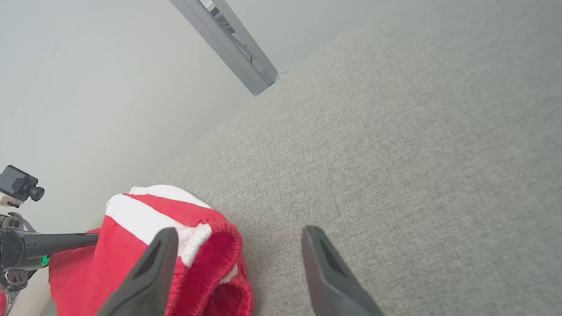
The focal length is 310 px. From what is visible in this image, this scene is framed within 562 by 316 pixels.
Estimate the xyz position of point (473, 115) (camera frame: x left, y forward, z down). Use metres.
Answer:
(-0.093, 0.168, -0.020)

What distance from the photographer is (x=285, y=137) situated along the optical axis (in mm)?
253

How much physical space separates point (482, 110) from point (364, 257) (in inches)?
3.63

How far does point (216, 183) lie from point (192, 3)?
410 mm

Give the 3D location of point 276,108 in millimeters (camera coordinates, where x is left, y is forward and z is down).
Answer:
(5, 301, -45)

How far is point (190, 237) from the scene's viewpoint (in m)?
0.146

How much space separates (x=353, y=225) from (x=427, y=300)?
5.0cm

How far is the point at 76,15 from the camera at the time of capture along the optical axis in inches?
20.74

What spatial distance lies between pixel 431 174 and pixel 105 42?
60.3cm

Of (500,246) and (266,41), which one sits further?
(266,41)

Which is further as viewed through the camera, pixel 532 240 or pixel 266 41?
pixel 266 41

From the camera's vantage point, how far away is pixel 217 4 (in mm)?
559

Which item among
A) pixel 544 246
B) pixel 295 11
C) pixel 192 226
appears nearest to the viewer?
pixel 544 246

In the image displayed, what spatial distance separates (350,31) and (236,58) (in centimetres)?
32.7

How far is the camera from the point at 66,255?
30.5 cm

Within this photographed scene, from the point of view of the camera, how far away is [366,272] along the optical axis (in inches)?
5.55

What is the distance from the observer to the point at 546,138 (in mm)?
140

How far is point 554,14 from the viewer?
0.603ft

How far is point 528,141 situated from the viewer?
0.144 m

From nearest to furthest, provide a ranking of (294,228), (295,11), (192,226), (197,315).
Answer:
(197,315) → (192,226) → (294,228) → (295,11)

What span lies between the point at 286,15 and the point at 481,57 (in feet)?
1.473

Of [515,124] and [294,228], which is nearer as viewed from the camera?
[515,124]

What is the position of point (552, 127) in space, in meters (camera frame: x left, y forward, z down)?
(-0.111, 0.142, -0.012)
